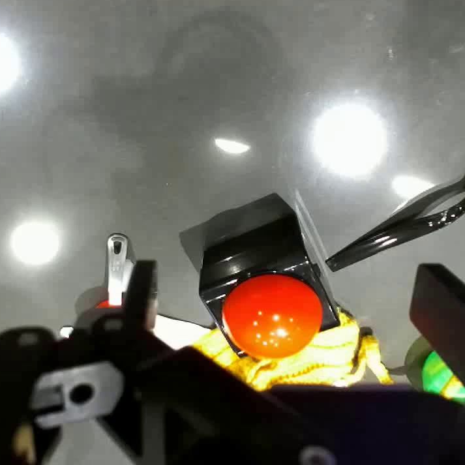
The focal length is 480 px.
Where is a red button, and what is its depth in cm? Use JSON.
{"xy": [272, 317], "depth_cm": 41.8}
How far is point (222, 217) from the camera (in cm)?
49.2
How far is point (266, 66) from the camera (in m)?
0.42
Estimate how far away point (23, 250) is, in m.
0.53
